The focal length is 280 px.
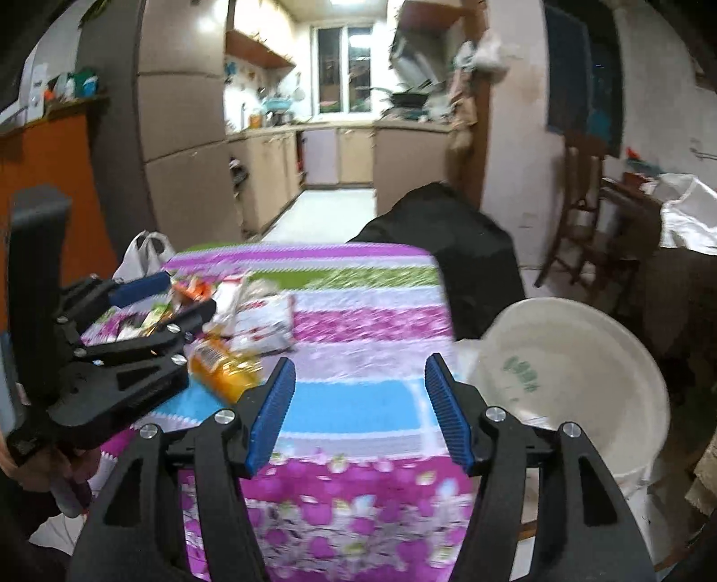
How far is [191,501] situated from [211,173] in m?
1.29

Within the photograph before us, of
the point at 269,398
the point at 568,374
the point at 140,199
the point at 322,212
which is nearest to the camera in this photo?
the point at 269,398

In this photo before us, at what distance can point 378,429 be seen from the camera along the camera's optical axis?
0.23 metres

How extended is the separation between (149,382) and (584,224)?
194.7cm

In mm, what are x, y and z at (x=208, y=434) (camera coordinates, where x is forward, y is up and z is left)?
(65, -42, 46)

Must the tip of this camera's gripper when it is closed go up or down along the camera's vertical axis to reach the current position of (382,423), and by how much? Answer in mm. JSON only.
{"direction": "down", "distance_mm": 86}

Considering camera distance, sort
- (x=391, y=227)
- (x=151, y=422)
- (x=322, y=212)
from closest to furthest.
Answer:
1. (x=151, y=422)
2. (x=391, y=227)
3. (x=322, y=212)

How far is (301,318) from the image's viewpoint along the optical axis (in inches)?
14.50

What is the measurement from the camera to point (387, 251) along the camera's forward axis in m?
0.53

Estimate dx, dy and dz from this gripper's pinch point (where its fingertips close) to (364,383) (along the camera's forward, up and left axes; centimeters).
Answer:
(15.0, -5.7, -0.3)

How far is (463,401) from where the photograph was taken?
0.264 ft

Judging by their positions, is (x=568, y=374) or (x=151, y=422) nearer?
(x=151, y=422)

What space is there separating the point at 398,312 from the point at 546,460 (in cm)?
32.2

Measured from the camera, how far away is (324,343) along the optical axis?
1.081 feet

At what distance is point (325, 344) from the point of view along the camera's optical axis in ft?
1.08

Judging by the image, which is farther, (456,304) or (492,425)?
(456,304)

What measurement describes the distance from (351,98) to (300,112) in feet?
2.29

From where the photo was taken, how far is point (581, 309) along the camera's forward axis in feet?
0.89

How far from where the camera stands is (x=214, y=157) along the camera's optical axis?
1036 mm

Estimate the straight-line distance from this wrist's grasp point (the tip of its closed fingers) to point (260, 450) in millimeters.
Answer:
68

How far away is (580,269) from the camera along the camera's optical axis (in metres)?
1.31

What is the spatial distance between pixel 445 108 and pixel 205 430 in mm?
2336

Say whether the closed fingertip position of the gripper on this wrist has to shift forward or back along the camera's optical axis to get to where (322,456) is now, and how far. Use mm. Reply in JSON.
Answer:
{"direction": "forward", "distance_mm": 82}

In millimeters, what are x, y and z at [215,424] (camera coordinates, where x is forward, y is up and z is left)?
(70, -40, 45)

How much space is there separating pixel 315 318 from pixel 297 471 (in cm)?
20.8

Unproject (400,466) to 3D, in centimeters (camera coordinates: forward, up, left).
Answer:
(20.2, -14.9, -3.4)

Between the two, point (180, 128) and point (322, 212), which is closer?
point (180, 128)
